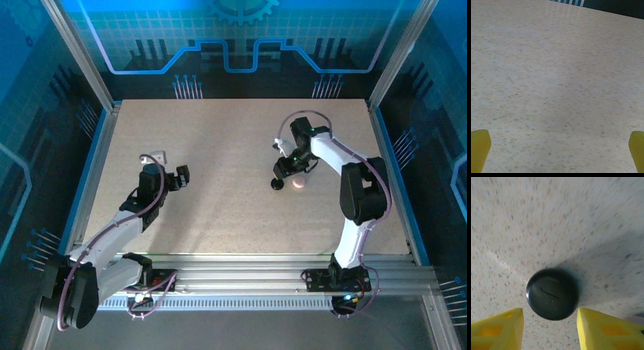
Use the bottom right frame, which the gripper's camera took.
Shift needed to aim at the case at (634, 318), excluding any forward motion?
Right by 71 millimeters; down by 27 millimeters
Give me the depth of the case at (634, 318).
124 millimeters
